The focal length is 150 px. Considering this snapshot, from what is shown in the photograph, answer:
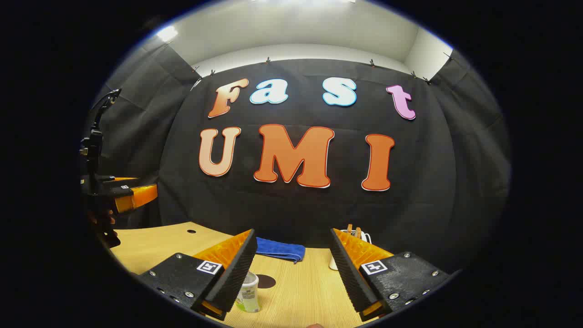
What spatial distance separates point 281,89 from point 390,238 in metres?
1.07

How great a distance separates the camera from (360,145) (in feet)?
1.96

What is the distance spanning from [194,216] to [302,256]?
2.151ft

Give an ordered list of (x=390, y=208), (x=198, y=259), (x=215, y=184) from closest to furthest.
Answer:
(x=198, y=259), (x=390, y=208), (x=215, y=184)

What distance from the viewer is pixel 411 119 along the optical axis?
56.3 centimetres

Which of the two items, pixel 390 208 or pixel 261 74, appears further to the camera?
pixel 261 74

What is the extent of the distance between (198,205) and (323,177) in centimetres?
69.7

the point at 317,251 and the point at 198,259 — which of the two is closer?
the point at 198,259

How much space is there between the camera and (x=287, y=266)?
44.7 centimetres

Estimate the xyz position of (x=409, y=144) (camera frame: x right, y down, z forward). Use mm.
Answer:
(594, -135, 556)

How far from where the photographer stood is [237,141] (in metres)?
0.68

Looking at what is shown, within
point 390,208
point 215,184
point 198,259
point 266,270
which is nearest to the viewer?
point 198,259

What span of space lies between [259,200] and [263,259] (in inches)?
12.05

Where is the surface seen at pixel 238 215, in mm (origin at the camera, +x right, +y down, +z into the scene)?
(-263, 265, 651)

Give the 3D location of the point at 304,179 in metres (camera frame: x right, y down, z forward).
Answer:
(0.051, 0.057, 0.612)

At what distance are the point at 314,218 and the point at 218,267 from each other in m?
0.59

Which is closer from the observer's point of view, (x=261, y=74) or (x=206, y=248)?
(x=206, y=248)

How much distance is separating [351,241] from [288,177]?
0.52 meters

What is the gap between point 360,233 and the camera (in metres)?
0.45

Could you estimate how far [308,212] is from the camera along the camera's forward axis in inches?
23.96

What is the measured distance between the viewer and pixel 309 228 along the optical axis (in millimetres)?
608

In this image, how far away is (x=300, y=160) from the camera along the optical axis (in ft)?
2.04

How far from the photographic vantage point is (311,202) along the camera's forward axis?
608mm
